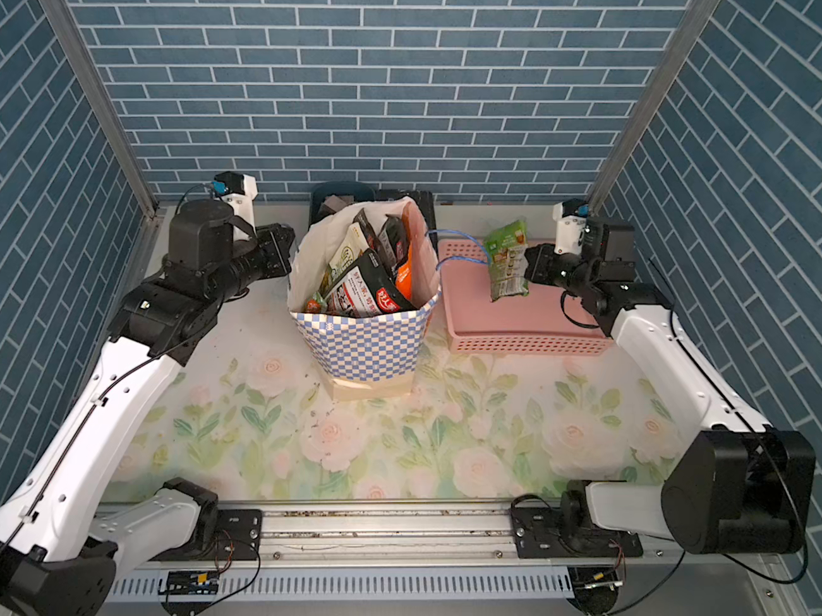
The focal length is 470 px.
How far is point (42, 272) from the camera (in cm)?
84.1
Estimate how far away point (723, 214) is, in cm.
83.5
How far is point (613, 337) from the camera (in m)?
0.593
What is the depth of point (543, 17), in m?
0.902
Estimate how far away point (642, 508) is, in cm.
54.3
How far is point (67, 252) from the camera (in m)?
0.917
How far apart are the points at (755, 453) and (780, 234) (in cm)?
45.1
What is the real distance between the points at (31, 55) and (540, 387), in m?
1.127
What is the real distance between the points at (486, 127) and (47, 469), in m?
1.020
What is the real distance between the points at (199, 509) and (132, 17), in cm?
87.2
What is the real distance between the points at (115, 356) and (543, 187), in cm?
112.4
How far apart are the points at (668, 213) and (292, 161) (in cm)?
85.4
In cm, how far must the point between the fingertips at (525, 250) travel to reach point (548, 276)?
11.0
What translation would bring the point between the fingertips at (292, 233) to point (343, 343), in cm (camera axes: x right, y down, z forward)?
7.5, 17.4, 5.0
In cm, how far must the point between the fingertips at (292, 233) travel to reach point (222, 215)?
20.2
